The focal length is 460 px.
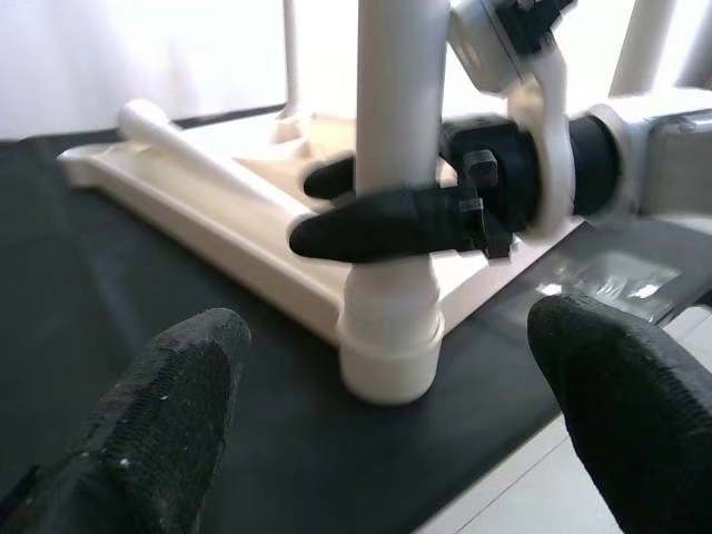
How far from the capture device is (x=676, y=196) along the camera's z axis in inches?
7.41

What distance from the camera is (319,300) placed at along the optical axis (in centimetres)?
29.0

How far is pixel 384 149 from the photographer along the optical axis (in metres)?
0.187

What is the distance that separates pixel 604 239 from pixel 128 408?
43.6 centimetres

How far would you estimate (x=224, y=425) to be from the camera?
0.273ft

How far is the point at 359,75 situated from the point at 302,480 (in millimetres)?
183

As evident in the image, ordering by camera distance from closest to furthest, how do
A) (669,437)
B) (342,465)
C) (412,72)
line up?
(669,437) → (412,72) → (342,465)

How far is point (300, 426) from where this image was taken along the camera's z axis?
239mm

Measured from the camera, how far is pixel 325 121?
1.769 ft

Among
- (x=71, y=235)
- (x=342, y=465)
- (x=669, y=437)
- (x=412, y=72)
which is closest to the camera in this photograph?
(x=669, y=437)

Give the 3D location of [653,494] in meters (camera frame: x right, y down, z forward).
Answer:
(0.041, 0.032, 0.063)

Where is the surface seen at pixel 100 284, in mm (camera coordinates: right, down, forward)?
(-207, 13, 356)

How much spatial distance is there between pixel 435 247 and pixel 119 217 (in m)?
0.389

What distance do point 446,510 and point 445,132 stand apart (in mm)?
167

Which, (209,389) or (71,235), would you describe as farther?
(71,235)

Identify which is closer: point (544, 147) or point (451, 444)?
point (544, 147)

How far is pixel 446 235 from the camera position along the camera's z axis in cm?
17.4

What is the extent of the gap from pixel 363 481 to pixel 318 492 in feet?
0.070

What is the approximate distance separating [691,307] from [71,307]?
0.471 meters

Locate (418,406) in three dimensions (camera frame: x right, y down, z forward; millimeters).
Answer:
(31, 76, 248)

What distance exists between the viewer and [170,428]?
6.5cm

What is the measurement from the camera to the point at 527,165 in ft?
0.591

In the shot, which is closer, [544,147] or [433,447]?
[544,147]
